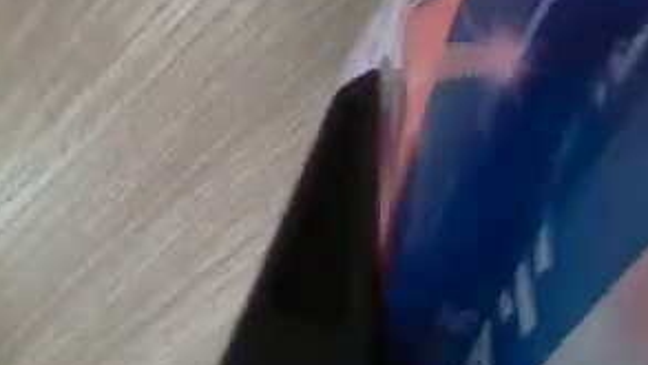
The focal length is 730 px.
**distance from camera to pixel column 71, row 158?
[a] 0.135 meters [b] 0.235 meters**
[b] 0.235 meters

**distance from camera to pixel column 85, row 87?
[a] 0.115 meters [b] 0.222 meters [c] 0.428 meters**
[b] 0.222 meters

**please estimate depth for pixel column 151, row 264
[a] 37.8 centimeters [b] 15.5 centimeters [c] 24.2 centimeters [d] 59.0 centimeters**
[c] 24.2 centimeters

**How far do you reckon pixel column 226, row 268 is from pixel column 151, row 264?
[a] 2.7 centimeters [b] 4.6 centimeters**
[a] 2.7 centimeters

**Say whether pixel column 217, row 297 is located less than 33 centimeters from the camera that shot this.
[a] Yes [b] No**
[a] Yes

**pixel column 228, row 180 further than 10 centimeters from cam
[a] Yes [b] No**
[a] Yes

